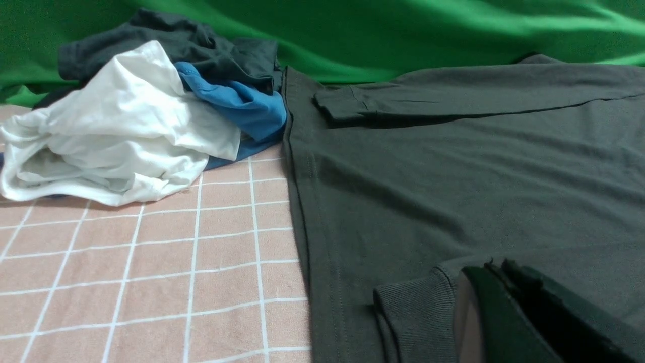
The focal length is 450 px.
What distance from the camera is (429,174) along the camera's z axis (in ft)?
1.481

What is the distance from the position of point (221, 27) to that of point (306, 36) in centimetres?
11.0

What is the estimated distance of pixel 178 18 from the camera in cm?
51.9

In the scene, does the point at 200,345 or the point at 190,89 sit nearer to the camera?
the point at 200,345

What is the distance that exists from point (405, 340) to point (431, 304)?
1.40 inches

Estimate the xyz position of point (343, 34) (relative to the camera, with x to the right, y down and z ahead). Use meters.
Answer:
(0.026, -0.207, 0.616)

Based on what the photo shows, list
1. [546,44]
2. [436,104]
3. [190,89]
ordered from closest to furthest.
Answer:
[190,89]
[436,104]
[546,44]

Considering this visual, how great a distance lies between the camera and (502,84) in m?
0.637

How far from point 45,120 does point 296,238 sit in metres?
0.262

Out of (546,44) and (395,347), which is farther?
(546,44)

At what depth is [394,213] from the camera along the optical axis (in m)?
0.397

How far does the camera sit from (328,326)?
295mm

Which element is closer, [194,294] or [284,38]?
[194,294]

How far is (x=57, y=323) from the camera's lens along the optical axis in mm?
295

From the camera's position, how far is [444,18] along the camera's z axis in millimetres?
626

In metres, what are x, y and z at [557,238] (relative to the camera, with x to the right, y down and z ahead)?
(0.191, 0.042, 0.375)

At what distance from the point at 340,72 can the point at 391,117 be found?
0.144m

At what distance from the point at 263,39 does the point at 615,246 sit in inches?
17.03

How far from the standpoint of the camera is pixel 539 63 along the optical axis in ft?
2.209

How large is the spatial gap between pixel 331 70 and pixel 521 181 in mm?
310

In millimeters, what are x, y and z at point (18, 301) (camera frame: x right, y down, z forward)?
(-208, 78, 310)

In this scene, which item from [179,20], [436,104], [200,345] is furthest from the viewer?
[436,104]

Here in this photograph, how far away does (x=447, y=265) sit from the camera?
33.6 cm
